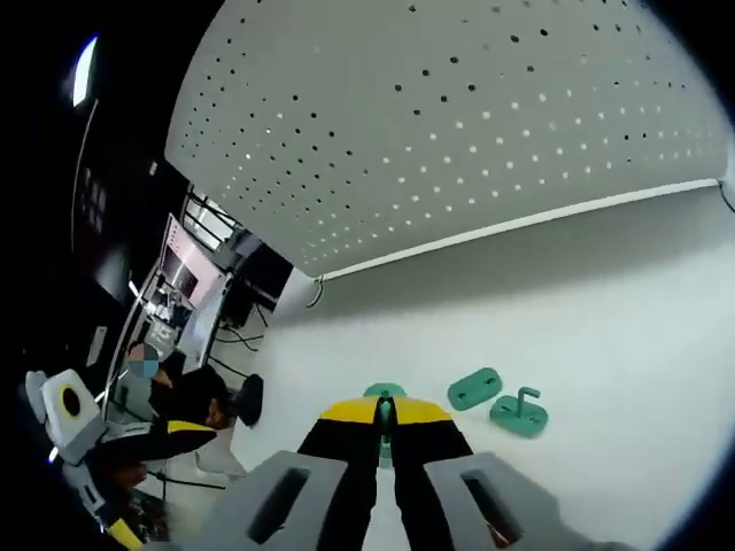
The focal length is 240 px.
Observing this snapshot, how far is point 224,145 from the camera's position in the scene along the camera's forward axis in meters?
0.211

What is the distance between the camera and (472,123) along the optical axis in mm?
156

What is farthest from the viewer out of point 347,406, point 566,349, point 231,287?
point 231,287

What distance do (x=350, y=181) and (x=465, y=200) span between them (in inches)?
4.72

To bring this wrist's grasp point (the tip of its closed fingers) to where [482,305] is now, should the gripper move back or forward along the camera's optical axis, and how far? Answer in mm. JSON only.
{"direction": "forward", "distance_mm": 85}

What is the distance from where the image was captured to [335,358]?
0.299m

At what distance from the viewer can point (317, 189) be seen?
257 millimetres

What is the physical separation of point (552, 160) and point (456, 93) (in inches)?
4.02

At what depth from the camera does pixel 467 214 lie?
239 mm

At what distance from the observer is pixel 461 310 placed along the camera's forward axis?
0.226 metres

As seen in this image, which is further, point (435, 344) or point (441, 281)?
point (441, 281)

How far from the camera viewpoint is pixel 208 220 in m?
4.441

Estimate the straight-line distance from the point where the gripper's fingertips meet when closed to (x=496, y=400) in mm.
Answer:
88

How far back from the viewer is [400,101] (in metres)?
0.155

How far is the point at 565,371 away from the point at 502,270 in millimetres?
117

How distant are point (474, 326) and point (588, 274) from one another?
11.8 cm

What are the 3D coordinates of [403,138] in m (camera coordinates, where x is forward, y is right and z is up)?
(0.184, 0.019, 0.125)

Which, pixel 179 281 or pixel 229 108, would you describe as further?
pixel 179 281

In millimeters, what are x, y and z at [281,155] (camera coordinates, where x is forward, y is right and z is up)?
(221, -109, 137)

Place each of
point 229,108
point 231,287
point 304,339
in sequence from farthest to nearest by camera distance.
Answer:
point 231,287 → point 304,339 → point 229,108

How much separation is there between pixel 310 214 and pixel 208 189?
18.4cm

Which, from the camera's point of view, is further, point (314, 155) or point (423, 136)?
point (314, 155)

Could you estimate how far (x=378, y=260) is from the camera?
0.353 meters

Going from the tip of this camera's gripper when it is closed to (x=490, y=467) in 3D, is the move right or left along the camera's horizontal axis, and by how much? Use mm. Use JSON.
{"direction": "right", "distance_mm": 19}

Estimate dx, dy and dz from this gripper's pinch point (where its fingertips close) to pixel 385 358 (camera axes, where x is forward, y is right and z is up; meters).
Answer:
(0.123, -0.008, -0.026)

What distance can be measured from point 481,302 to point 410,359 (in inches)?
3.49

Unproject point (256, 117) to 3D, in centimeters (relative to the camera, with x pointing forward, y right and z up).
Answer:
(18.0, -12.7, 16.7)
